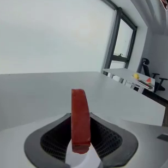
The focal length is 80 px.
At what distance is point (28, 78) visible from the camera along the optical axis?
39.3cm

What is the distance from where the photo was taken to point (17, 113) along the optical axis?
209mm

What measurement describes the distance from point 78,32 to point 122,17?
94.1cm

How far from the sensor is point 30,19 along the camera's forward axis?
512 millimetres

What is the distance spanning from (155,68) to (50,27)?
289.4 centimetres

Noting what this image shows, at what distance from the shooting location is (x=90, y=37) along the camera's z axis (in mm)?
999

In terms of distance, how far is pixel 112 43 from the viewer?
1.236 m

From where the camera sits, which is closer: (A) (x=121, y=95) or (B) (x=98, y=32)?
(A) (x=121, y=95)

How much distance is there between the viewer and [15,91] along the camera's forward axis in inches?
11.07

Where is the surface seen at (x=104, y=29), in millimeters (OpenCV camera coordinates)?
(327, -833, 1085)

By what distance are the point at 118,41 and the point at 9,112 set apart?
1720mm

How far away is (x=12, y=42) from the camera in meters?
0.511

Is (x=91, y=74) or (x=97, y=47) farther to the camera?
(x=97, y=47)

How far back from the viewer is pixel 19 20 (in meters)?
0.456

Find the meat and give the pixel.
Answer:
(81, 116)

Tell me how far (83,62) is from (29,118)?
39.96 inches

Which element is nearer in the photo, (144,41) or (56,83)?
(56,83)

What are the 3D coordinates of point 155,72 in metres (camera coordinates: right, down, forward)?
(2.192, -0.280, 2.099)
